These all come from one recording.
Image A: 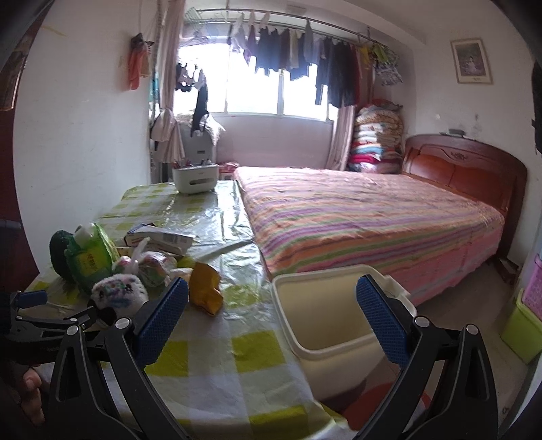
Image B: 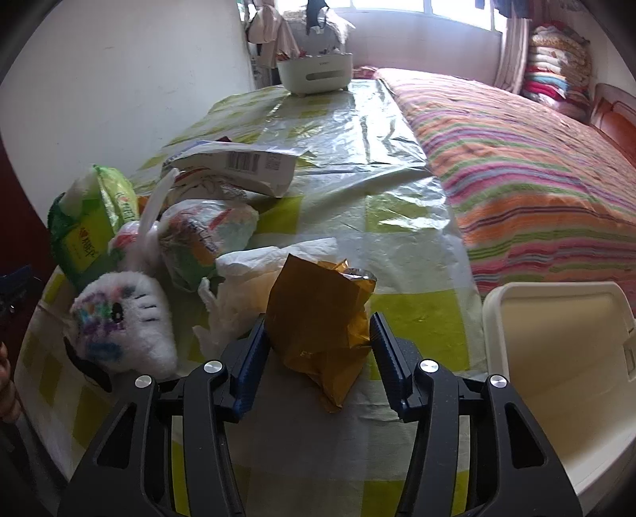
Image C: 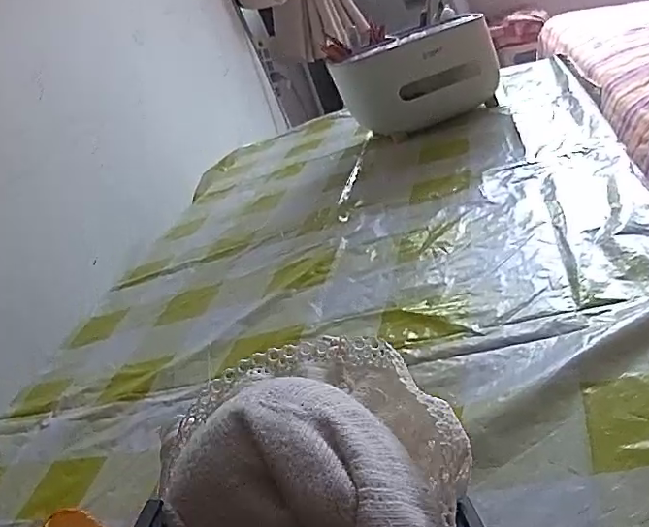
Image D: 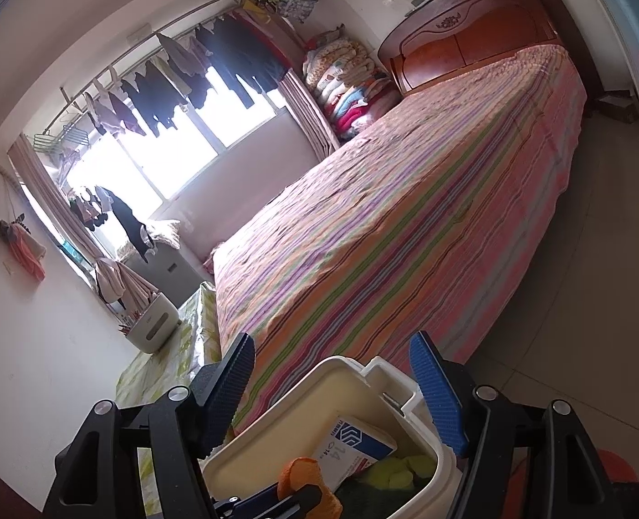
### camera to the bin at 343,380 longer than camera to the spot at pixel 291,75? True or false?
False.

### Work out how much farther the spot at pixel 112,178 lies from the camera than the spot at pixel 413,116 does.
About 1117 mm.

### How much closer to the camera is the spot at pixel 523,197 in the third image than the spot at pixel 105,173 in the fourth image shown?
1698 mm.

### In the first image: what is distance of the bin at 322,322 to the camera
About 357 mm.

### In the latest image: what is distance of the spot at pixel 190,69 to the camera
About 1676 mm.

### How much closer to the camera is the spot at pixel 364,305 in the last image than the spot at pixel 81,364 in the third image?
90 mm.

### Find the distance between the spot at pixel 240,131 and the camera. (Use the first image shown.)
About 2648 mm.

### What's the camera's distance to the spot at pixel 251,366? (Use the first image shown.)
About 191 mm.

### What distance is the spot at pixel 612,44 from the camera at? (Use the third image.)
About 880 mm.

